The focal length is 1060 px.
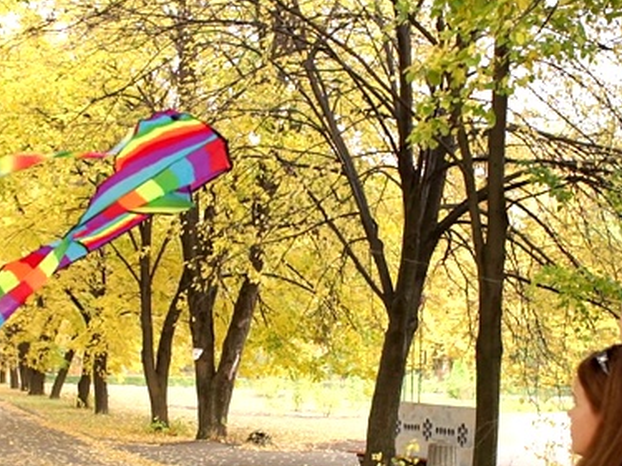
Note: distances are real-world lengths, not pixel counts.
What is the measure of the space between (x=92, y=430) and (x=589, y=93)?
18.5 m

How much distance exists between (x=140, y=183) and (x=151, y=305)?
26511mm

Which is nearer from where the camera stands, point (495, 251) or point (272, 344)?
point (495, 251)

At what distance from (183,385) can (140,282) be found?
4671cm

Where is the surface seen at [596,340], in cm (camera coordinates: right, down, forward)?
(387, 147, 1454)

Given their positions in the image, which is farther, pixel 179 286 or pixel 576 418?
pixel 179 286

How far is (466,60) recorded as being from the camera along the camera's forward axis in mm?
6846

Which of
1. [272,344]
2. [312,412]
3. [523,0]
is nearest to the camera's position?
[523,0]

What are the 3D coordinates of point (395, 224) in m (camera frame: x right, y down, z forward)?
(1.76, -0.17, 22.17)

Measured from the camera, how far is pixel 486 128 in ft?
44.2

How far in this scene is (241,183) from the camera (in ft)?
61.2

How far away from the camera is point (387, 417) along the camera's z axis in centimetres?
1545

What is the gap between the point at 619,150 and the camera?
13580 millimetres

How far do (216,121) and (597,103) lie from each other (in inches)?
208

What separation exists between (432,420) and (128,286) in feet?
50.7

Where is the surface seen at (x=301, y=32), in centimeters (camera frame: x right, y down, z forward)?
(-15, -288, 1528)

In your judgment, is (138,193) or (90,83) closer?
(138,193)

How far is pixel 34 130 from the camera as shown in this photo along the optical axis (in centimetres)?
2050

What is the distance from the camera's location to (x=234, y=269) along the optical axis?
19.4 meters

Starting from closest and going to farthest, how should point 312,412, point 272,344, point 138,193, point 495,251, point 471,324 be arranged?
point 138,193
point 495,251
point 471,324
point 272,344
point 312,412

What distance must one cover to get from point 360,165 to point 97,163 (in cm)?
810

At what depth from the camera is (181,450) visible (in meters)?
22.9

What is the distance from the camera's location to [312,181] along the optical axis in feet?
57.2
